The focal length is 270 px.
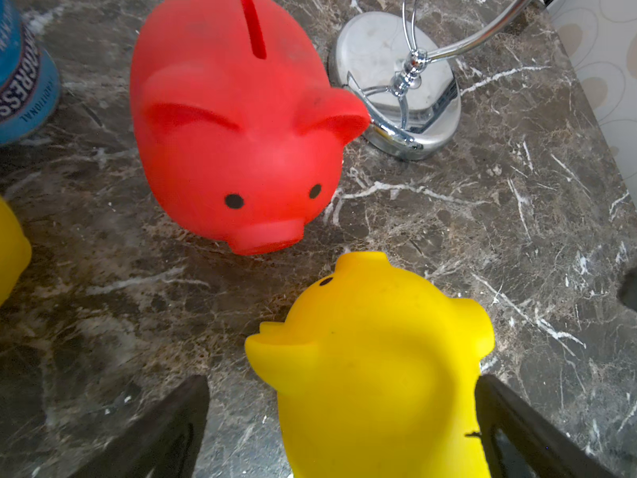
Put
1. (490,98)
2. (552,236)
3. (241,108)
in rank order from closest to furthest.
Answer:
(241,108), (552,236), (490,98)

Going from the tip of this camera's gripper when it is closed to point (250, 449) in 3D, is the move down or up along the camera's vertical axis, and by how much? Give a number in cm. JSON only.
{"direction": "down", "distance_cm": 6.6}

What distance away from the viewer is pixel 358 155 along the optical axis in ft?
0.784

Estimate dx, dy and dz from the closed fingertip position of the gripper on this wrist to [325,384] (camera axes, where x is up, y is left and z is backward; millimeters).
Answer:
(-2, 5, -8)

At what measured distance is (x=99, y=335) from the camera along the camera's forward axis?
15.4 centimetres

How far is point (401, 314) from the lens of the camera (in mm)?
108

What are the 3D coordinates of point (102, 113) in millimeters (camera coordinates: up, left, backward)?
(75, 136, -182)

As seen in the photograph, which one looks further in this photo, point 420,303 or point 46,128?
point 46,128

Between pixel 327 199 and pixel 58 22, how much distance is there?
0.688 feet

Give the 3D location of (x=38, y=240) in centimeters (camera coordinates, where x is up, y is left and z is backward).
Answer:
(-0.1, 15.0, -15.7)

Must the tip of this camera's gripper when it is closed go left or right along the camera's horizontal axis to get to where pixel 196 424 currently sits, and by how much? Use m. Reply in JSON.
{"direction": "left", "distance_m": 0.047}

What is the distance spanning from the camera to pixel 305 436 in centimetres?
10.6

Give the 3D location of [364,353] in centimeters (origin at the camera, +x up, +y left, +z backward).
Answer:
(-4.1, -1.8, -10.1)

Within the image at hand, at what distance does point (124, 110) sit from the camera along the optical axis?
187mm

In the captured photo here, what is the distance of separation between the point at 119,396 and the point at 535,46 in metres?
0.640

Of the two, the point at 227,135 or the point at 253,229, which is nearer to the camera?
the point at 227,135

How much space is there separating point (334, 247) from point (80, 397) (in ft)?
0.534

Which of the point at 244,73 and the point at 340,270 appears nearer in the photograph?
the point at 244,73

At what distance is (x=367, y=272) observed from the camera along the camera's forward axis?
12.6 centimetres

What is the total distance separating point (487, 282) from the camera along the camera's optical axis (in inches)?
9.92

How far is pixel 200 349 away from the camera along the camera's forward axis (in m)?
0.167

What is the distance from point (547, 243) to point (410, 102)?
0.752 ft

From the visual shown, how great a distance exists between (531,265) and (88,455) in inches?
15.05

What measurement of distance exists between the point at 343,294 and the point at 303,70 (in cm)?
9.2

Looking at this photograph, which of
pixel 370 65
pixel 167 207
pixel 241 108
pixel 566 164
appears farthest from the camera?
pixel 566 164

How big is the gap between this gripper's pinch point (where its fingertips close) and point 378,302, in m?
0.035

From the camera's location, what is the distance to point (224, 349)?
0.560ft
